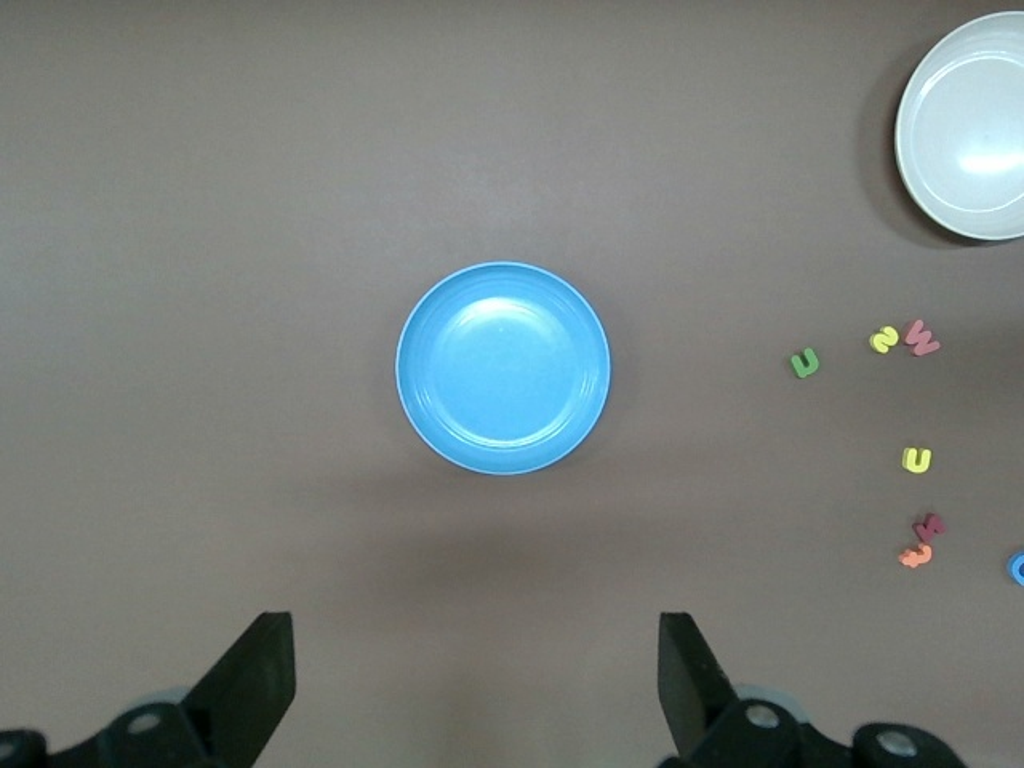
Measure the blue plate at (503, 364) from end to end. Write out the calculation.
Actual size ≈ 19.7 cm
Opposite edges: (428, 293), (578, 444)
Size in the image = √((578 - 428)² + (444 - 293)²) = 213 px
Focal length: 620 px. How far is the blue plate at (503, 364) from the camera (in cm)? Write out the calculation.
Depth = focal length × actual size / size in the image = 620 × 19.7 / 213 = 57.3 cm
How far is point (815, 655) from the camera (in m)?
0.641
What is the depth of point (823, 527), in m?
0.625
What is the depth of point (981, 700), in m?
0.652
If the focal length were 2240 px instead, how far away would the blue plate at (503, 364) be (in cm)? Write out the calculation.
Depth = focal length × actual size / size in the image = 2240 × 19.7 / 213 = 207.2 cm
